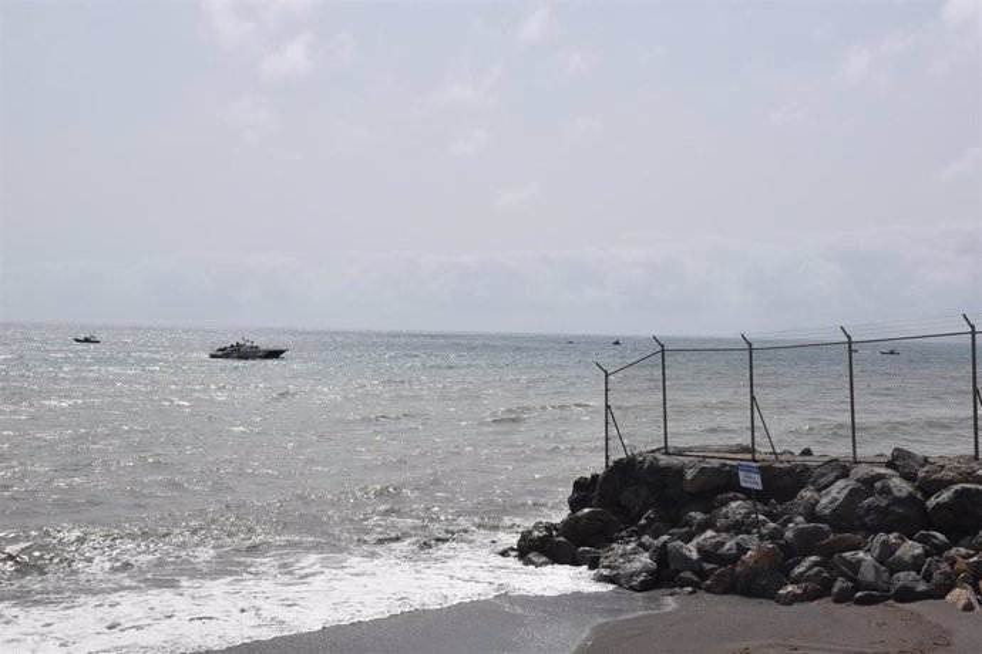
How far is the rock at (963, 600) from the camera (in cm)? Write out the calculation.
Edge pixels: (950, 591), (981, 611)
Actual size ≈ 42.0 cm
Size in pixels = √((981 − 950)² + (611 − 591)²) = 37 px
Focal length ≈ 900 px
Distance from the camera = focal length × actual size / size in pixels = 900 × 42.0 / 37 = 1021.6 cm
